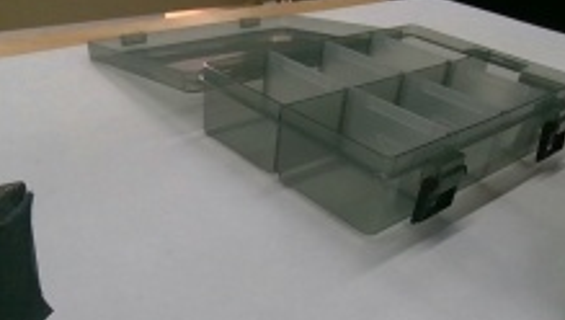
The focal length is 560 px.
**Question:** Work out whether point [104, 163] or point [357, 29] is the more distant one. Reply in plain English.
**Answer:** Point [357, 29] is further.

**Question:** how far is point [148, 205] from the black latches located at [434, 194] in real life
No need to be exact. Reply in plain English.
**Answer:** Around 13 centimeters, point to point.

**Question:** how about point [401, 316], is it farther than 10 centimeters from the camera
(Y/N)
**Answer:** Y.

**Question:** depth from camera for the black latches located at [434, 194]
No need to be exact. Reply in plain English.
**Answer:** Its depth is about 25 centimeters.

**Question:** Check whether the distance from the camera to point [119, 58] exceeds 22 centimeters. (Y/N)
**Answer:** Y.

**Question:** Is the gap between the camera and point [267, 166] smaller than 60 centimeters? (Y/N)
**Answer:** Y.

